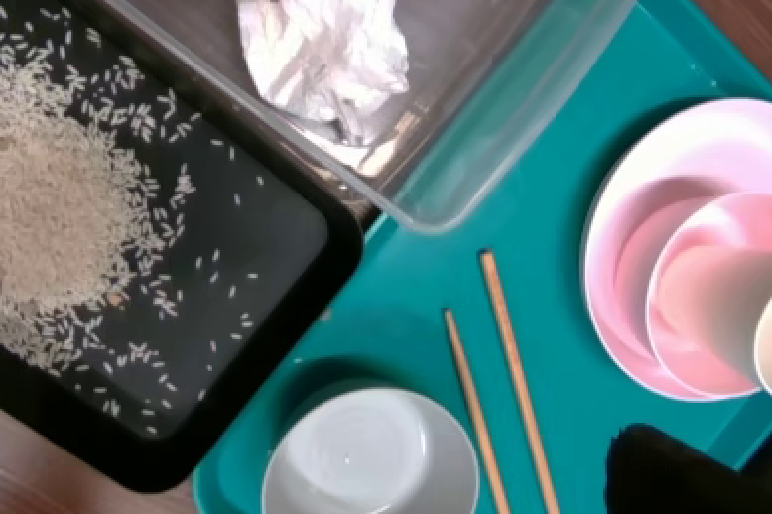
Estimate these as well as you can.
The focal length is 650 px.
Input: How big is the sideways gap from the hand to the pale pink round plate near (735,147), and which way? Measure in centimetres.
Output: 26.4 cm to the right.
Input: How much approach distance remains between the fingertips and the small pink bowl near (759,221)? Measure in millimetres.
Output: About 260 mm.
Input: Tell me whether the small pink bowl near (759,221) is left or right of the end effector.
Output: Right.
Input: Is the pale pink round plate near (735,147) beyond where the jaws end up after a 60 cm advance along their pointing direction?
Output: No.
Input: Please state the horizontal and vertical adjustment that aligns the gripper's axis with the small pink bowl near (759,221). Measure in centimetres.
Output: 26.2 cm to the right / 8.9 cm down.
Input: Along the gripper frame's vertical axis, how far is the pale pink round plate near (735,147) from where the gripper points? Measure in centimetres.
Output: 5.9 cm down.
